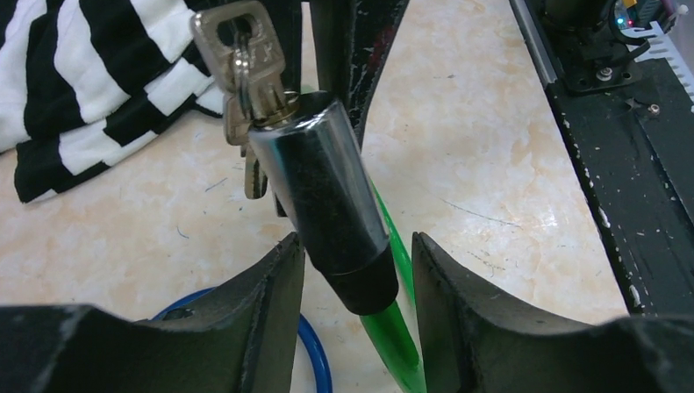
If I'm looking through this camera, how far away is the cylinder at (318, 181)?
8.2 centimetres.
Please give distance of the cylinder at (318, 181) from the spot at (593, 3).
39.7 centimetres.
Tell me the distance from the camera to the spot at (183, 302).
31.9 centimetres.
How much distance lies between the spot at (343, 184) and the spot at (249, 224), point to point?
28.1 centimetres.
i need the depth for the spot at (623, 121)
33.8 centimetres.
How far is the spot at (195, 182) located from the spot at (623, 121)?
41.0 centimetres.
Depth reading at the spot at (343, 184)?
8.5 centimetres.
depth from camera for the spot at (249, 224)
35.0 centimetres.
